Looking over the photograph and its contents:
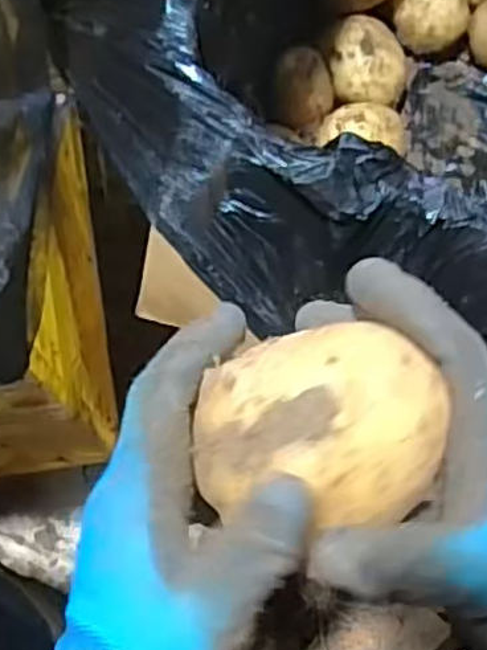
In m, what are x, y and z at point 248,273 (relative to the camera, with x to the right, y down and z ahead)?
(0.003, -0.027, 0.466)

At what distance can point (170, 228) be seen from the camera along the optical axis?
18.42 inches

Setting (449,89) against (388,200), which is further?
(449,89)

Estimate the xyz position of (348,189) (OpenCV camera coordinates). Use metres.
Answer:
(0.053, -0.065, 0.416)

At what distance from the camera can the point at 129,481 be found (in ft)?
0.927

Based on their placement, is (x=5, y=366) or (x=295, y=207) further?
(x=295, y=207)

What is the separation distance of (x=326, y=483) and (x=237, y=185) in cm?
21.3

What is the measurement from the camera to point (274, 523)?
0.240 metres

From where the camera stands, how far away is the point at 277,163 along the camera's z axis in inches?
16.66

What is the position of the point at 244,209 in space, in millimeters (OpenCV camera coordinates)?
(1, -59, 445)

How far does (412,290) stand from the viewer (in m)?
0.298

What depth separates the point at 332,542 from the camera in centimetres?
27.2

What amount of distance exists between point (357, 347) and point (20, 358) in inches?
6.99

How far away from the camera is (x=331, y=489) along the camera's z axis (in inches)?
10.62

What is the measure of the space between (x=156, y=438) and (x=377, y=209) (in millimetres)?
192

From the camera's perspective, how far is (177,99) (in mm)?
435

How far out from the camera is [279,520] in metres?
0.240

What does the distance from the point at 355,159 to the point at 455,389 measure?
0.161m

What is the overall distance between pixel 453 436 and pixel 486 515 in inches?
1.24

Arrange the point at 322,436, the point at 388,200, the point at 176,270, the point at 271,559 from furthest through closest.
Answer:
the point at 176,270, the point at 388,200, the point at 322,436, the point at 271,559

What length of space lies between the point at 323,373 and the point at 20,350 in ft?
0.555

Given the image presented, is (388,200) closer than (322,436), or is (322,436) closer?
(322,436)

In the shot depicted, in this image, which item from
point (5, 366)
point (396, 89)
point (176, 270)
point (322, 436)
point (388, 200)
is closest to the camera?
point (322, 436)
